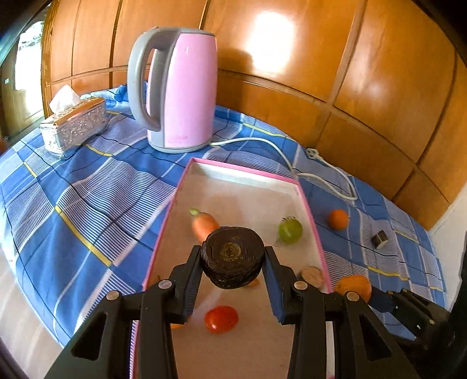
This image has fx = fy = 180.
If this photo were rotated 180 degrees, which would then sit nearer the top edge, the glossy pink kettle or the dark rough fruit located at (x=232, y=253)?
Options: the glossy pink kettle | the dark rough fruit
the dark rough fruit

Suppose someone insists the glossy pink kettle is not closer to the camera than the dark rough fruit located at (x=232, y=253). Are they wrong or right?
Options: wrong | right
right

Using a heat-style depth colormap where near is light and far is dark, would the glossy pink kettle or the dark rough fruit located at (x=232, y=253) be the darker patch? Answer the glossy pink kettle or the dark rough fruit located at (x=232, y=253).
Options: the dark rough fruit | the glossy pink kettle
the glossy pink kettle

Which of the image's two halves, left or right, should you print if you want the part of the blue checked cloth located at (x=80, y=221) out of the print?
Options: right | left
right

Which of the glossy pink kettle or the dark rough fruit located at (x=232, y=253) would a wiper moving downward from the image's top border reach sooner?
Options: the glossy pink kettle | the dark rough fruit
the glossy pink kettle

